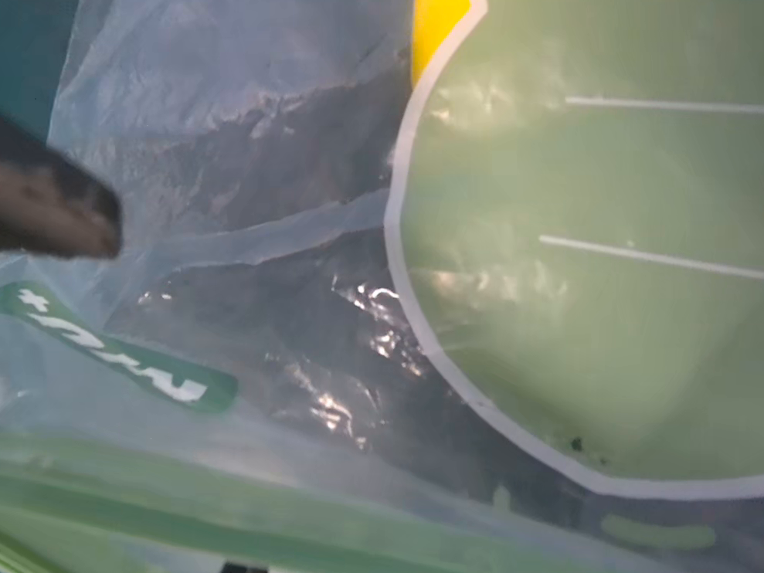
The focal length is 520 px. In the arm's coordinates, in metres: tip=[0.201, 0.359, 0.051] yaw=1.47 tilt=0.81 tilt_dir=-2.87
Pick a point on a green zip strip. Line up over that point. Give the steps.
Green zip strip: pixel (380, 536)
Going straight down, the gripper lands at: (318, 570)
Gap right in the image ≈ 0.011 m
Gap up in the image ≈ 0.006 m
Image right, in the arm's axes = (cos(yaw), sin(yaw)) = (cos(1.47), sin(1.47)) = (0.101, 0.995)
Image up, in the arm's axes = (-sin(yaw), cos(yaw)) = (-0.995, 0.101)
Move = gap right · image right + gap up · image up = 0.011 · (0.101, 0.995) + 0.006 · (-0.995, 0.101) = (-0.005, 0.012) m
New position = tip + move = (0.201, 0.359) + (-0.005, 0.012) = (0.196, 0.371) m
Distance to move = √((-0.005)² + 0.012²) = 0.013 m
Lined up already (within 0.02 m)? 0.013 < 0.02, so yes
